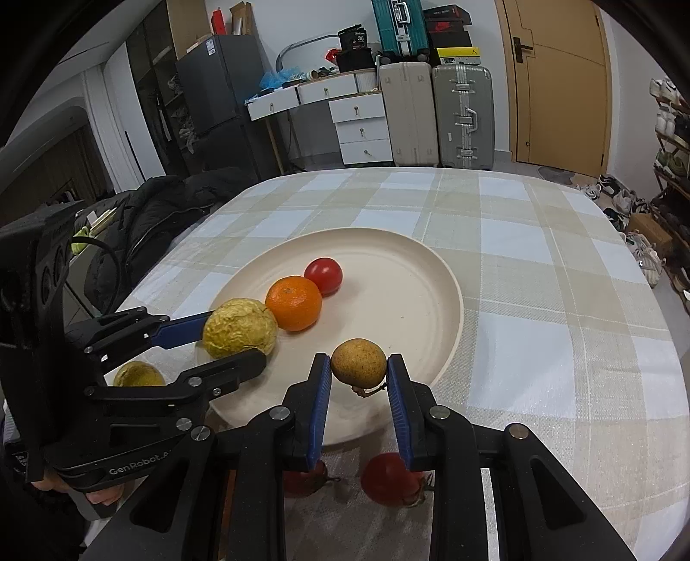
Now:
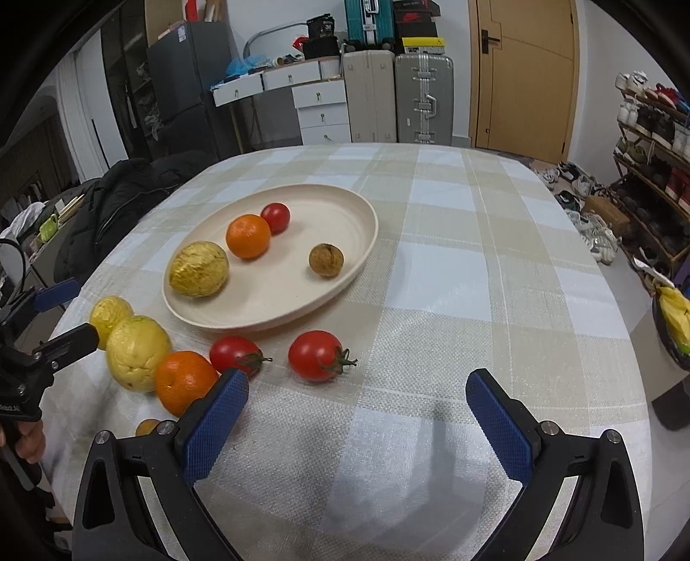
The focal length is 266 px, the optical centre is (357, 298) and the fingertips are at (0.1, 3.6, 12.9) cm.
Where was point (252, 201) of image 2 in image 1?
[297, 246]
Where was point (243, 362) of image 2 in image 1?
[309, 484]
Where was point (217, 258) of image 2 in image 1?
[261, 322]
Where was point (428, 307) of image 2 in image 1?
[512, 404]
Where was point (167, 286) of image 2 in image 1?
[204, 350]
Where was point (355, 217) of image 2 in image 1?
[426, 276]
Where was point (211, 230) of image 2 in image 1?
[251, 282]
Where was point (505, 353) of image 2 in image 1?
[585, 452]
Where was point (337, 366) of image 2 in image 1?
[422, 495]
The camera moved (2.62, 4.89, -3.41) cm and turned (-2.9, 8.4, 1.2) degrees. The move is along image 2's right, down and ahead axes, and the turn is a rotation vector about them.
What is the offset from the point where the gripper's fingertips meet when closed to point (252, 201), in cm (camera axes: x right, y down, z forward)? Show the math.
Match in image 1: (297, 246)
Lens distortion: too large to triangulate
Depth by eye ~ 27.6 cm
Right of the camera ~ -12.2 cm
Down from the camera ~ -11.2 cm
Offset = (right, down, depth) - fingertips = (-12.2, -11.2, 27.6) - (0.1, 3.6, 12.9) = (-12.3, -14.8, 14.7) cm
Between the fingers? no
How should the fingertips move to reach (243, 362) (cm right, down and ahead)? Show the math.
Match in image 1: (309, 484)
Lens distortion: too large to triangulate
Depth by eye ~ 13.7 cm
Right of the camera ~ -6.4 cm
Down from the camera ~ 3.6 cm
Offset = (right, down, depth) - fingertips = (-6.4, 3.6, 13.7) - (0.1, 3.6, 12.9) = (-6.5, 0.0, 0.8) cm
Between the fingers? no
